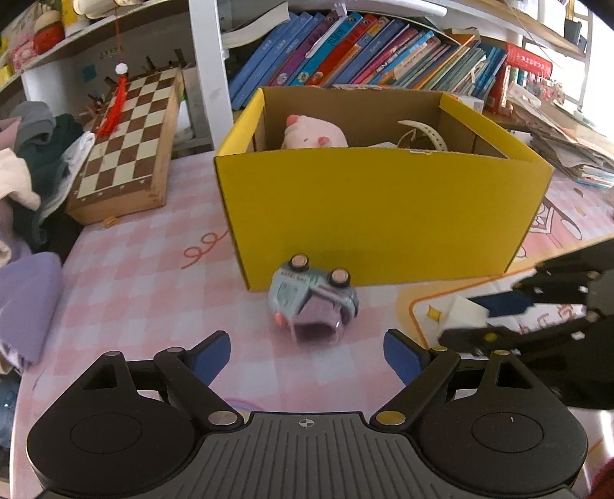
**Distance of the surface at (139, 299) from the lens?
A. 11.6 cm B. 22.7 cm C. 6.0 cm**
B

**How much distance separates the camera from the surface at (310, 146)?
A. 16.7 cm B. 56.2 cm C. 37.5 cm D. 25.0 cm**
D

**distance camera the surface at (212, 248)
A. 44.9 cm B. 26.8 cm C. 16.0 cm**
B

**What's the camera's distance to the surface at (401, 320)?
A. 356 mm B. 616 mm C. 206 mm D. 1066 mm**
C

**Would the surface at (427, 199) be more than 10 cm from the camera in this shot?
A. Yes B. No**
A

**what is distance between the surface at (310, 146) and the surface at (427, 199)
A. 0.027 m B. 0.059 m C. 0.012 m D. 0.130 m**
D

